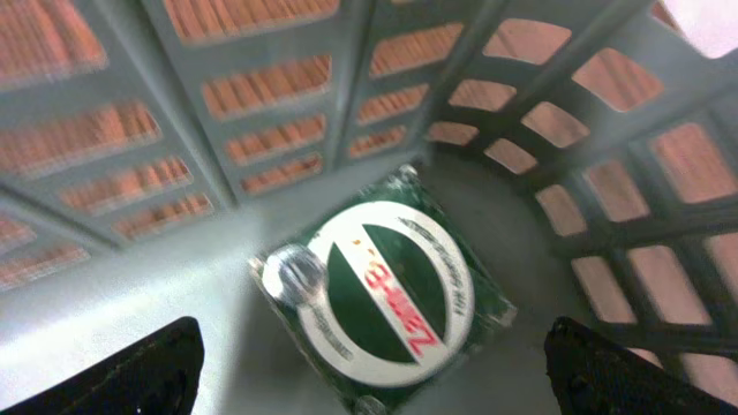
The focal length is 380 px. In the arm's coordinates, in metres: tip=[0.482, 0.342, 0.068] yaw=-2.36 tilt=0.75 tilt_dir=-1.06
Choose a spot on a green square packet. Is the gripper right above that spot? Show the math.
Green square packet: at (386, 283)
Where the gripper would land: (351, 334)
Gap right in the image: about 0.012 m
Gap up in the image: about 0.016 m
Image right, in the arm's axes = (cos(yaw), sin(yaw)) = (cos(-2.36), sin(-2.36)) = (-0.710, -0.704)
Image up, in the arm's axes = (-sin(yaw), cos(yaw)) = (0.704, -0.710)
Move = gap right * image right + gap up * image up = 0.012 * (-0.710, -0.704) + 0.016 * (0.704, -0.710) = (0.003, -0.020) m
Goal = tip + move = (0.482, 0.342) + (0.003, -0.020) = (0.485, 0.322) m
Length of the move = sqrt(0.003^2 + (-0.020)^2) = 0.02022 m
Lined up (within 0.02 m)? 0.02022 >= 0.02, so no
